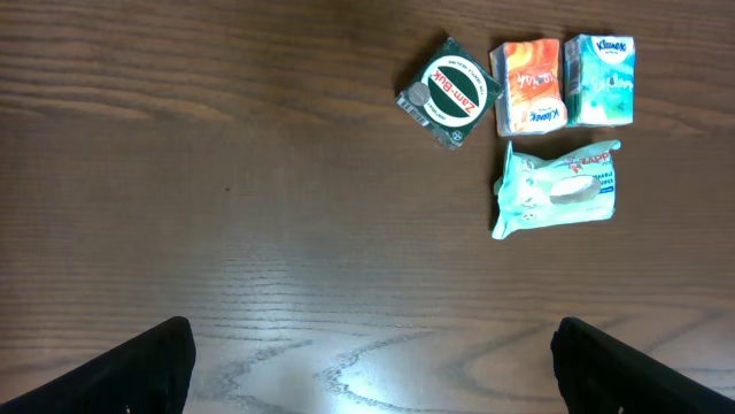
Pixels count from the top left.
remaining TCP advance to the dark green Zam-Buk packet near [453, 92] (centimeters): 23.7
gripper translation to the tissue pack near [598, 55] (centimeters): right: 19.1, up: 5.0 and forward: 26.2
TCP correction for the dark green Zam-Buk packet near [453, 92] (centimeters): right: 6.6 and up: 2.4
